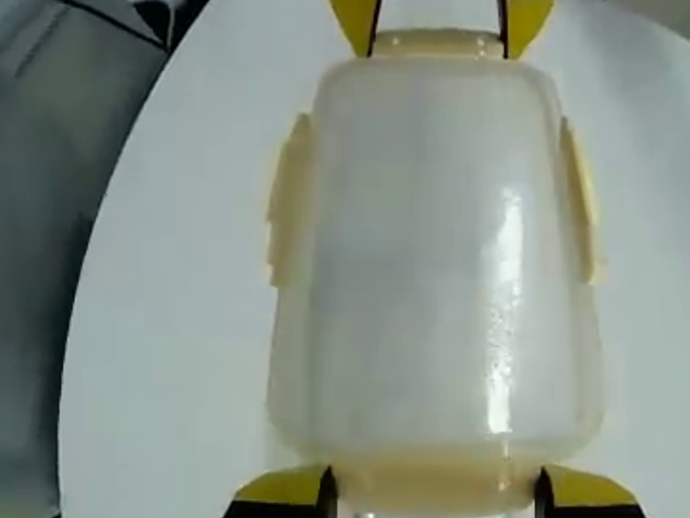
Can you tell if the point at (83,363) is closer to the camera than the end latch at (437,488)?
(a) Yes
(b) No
(b) No

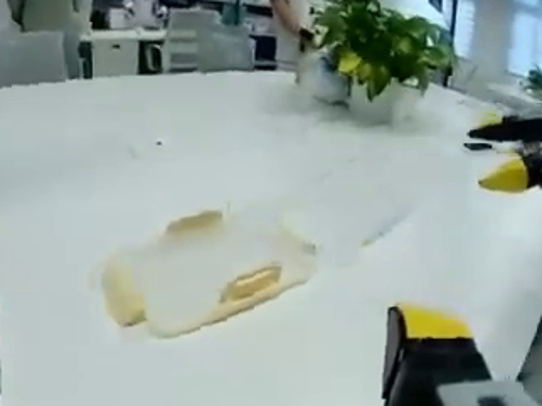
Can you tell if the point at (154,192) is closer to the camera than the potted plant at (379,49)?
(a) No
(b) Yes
(b) Yes

